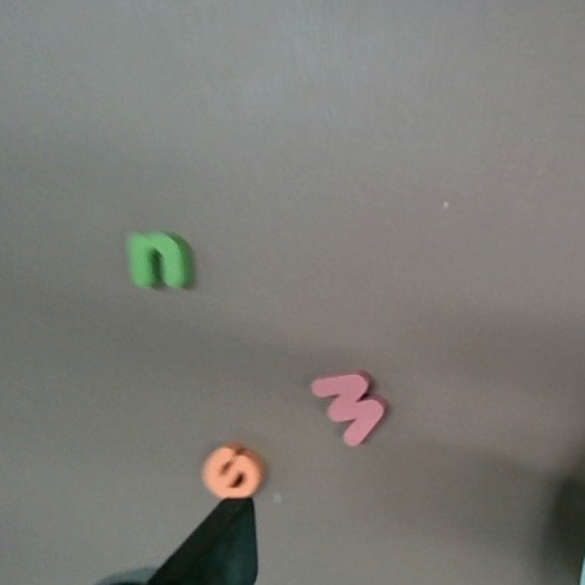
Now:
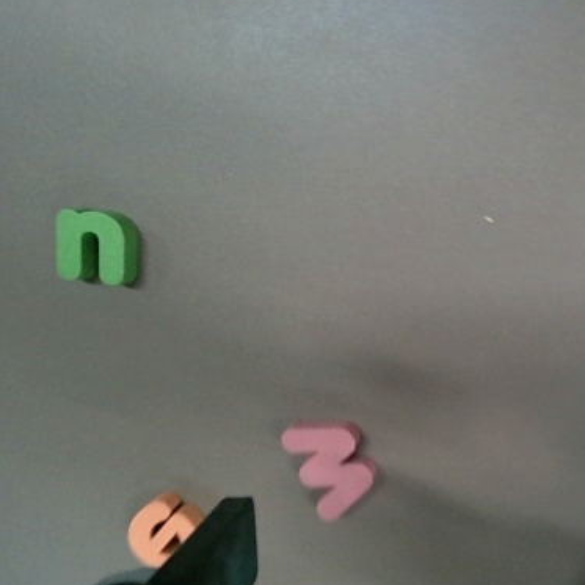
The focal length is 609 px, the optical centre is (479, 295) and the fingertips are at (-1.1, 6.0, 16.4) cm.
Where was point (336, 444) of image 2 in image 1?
[353, 387]
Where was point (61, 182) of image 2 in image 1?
[128, 213]
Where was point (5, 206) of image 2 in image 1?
[88, 237]
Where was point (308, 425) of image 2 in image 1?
[330, 375]
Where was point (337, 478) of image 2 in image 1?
[356, 413]
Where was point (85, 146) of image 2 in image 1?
[142, 186]
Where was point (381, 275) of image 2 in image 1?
[371, 256]
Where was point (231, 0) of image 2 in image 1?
[238, 67]
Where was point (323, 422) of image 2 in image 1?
[342, 372]
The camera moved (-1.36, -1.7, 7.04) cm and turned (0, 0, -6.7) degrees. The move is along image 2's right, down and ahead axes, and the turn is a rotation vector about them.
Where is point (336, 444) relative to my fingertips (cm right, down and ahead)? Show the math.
In image 1: (353, 387)
Lens distortion: small
Without the rotation = (353, 387) rotated by (0, 0, 6.7) degrees = (343, 372)
Shift in y = 372 - 444 = -72 px
Pixels from centre = 372 - 295 = 77 px
Depth = (focal length * move down - pixels from centre * move ahead) / shift = (609 * (-1.7) - 77 * 7.04) / (-72) = (-1035.3 - 542.08) / (-72) = -1577.38 / (-72) = 21.9 cm
Right of the camera = (x - centre x) * depth / focal length = (336 - 479) * 21.9 / 609 = -5.1 cm
Down from the camera = (y - centre y) * depth / focal length = (444 - 295) * 21.9 / 609 = 5.4 cm
From the fingertips = (right, down, depth) - fingertips = (-5.1, 5.4, 21.9) - (-1.1, 6.0, 16.4) = (-4.0, -0.6, 5.5) cm
Would closing now pinch that exact spot? no
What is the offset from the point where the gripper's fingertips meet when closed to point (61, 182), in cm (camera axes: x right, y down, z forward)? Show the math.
In image 1: (128, 213)
Lens distortion: small
Without the rotation = (128, 213) rotated by (0, 0, 6.7) degrees = (140, 173)
Shift in x = 140 - 61 = 79 px
Pixels from centre = 140 - 479 = -339 px
Depth = (focal length * move right - pixels from centre * move ahead) / shift = (609 * (-1.36) - (-339) * 7.04) / 79 = (-828.24 - (-2386.56)) / 79 = 1558.32 / 79 = 19.7 cm
Right of the camera ≈ -13.7 cm
Down from the camera ≈ -3.7 cm
From the fingertips = (right, down, depth) - fingertips = (-13.7, -3.7, 19.7) - (-1.1, 6.0, 16.4) = (-12.6, -9.7, 3.3) cm
Would closing now pinch that exact spot? no
